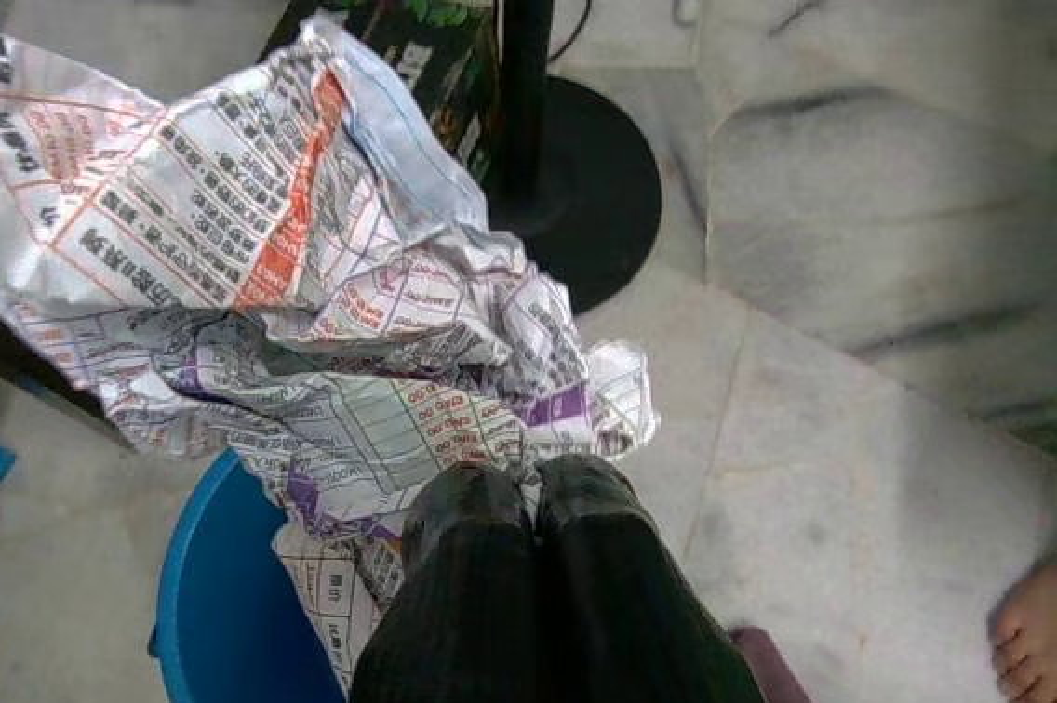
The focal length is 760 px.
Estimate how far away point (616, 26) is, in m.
0.829
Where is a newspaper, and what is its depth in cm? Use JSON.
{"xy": [261, 261], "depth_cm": 9.8}
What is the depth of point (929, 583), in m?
0.663
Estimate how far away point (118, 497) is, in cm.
72.5
